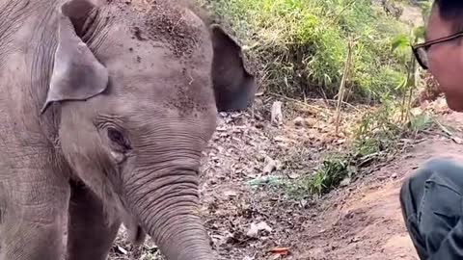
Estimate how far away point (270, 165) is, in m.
8.16
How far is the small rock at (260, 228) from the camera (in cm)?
677.3
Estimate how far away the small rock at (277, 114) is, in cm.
949.2
